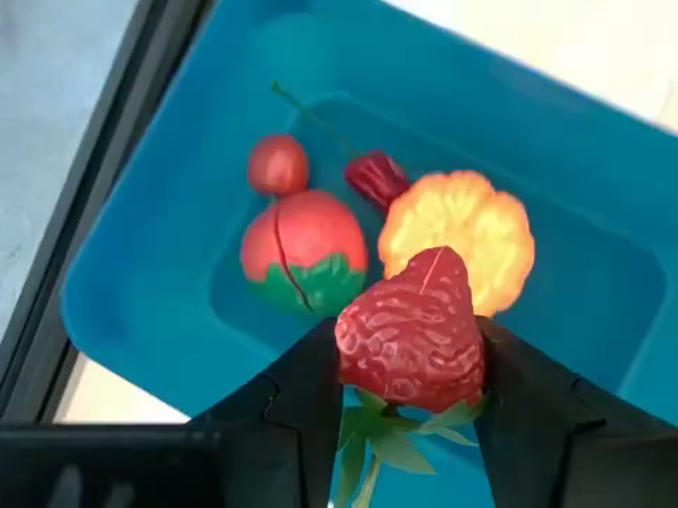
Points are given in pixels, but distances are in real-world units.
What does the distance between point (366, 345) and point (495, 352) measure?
24mm

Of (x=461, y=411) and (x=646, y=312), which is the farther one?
(x=646, y=312)

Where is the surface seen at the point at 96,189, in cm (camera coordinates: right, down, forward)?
(-9.5, -2.5, 18.5)

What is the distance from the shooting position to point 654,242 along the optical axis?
16.1 centimetres

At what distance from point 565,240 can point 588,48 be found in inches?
3.09

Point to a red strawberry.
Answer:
(411,339)

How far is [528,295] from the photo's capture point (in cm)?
17.2

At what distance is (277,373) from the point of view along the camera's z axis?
0.077 metres

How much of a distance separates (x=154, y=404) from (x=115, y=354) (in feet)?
0.221

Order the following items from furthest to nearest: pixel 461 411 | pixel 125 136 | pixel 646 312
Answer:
1. pixel 125 136
2. pixel 646 312
3. pixel 461 411

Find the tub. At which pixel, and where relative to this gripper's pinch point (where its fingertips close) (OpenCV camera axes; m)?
(163, 242), offset (-0.072, -0.024, 0.040)

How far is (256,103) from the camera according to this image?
0.529 feet

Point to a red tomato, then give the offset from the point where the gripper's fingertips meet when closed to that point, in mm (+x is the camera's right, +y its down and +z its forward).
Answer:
(302, 254), offset (-27, -20, 37)

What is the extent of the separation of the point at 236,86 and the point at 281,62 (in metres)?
0.018

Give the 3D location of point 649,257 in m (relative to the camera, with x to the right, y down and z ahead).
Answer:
(0.118, 0.001, 0.166)

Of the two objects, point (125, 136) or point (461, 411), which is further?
point (125, 136)

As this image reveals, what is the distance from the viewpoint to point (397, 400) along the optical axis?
8.3cm

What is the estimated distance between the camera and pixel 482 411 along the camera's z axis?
0.088m

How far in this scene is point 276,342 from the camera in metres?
0.180

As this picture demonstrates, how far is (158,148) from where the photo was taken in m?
0.132
